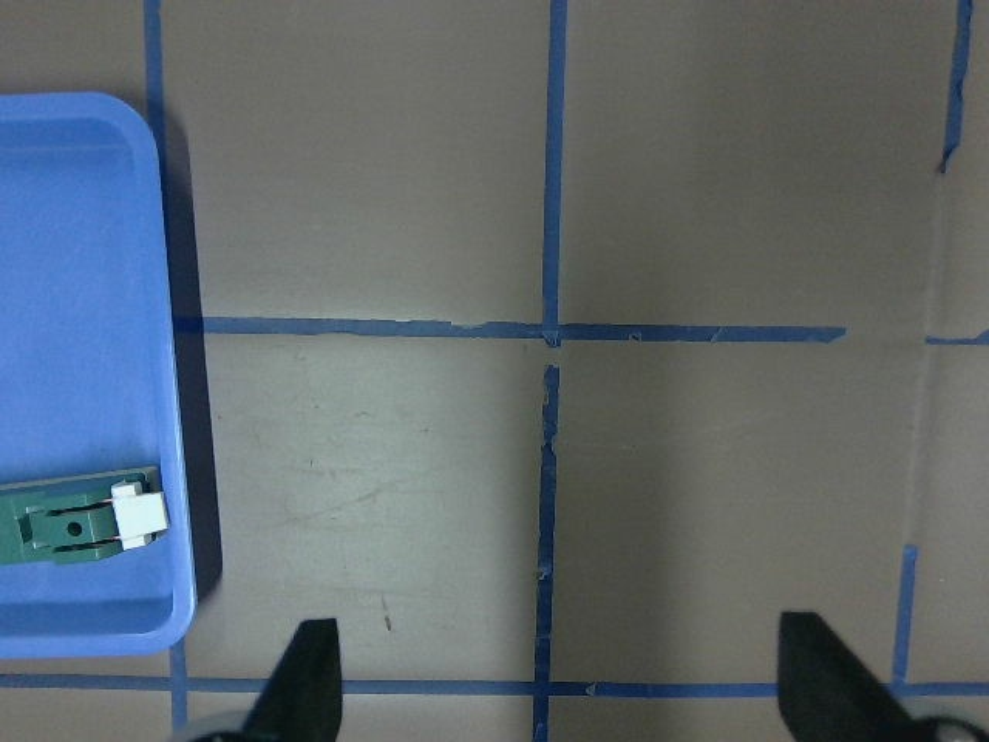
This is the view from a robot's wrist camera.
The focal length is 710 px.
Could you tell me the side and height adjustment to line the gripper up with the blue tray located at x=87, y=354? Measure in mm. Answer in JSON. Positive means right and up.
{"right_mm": -271, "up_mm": 38}
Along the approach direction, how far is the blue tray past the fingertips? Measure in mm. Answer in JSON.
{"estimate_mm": 294}
